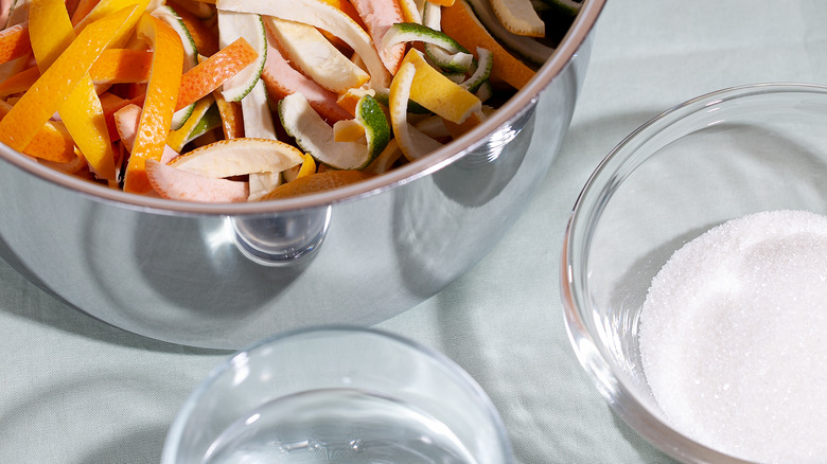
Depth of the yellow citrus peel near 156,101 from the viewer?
453mm
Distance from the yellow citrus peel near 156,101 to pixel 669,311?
201mm
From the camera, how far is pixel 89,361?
498mm
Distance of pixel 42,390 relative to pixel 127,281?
89mm
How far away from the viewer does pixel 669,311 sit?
486mm
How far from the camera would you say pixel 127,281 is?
430mm
